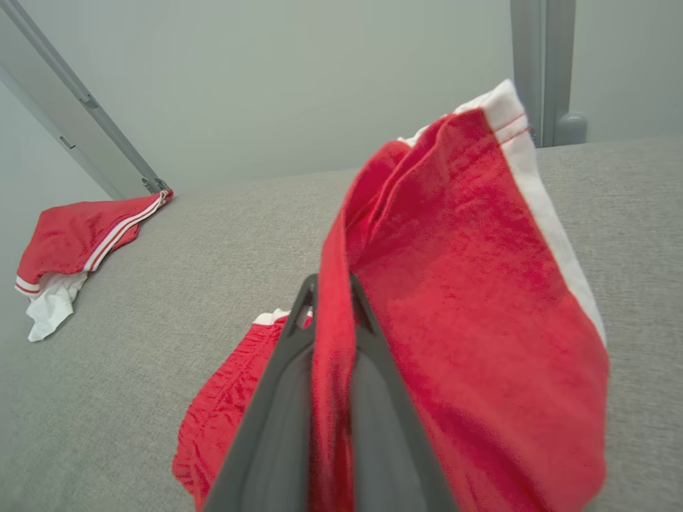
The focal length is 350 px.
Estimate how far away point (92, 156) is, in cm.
93.2
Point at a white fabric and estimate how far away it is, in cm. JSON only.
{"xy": [50, 308], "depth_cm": 40.8}
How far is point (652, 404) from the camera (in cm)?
14.9
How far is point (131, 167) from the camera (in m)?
1.024
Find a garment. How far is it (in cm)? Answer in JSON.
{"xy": [85, 228], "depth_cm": 48.3}
